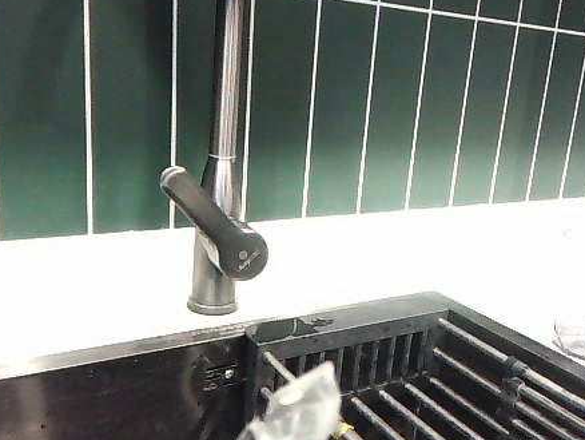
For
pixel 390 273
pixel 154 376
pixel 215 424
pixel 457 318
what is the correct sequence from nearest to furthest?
pixel 154 376 < pixel 215 424 < pixel 457 318 < pixel 390 273

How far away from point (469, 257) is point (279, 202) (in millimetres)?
278

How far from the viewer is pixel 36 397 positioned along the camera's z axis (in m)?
0.430

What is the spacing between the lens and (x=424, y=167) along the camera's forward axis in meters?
0.762

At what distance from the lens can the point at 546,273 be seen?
2.438 ft

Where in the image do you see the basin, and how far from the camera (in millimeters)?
(66, 433), 447 millimeters

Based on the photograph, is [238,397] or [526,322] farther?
[526,322]

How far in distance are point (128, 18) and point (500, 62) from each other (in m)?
0.482

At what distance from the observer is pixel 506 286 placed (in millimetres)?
684

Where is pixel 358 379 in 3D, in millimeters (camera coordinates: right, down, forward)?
(61, 146, 555)

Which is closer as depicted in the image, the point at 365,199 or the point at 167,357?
the point at 167,357

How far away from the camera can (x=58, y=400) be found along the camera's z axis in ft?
1.439

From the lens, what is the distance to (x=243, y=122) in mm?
619

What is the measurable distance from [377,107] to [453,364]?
0.303m

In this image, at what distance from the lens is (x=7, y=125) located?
1.677 feet

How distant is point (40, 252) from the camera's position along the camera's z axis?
21.57 inches

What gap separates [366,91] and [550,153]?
35.8 centimetres

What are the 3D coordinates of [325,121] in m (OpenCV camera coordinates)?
(0.036, -0.109, 0.668)
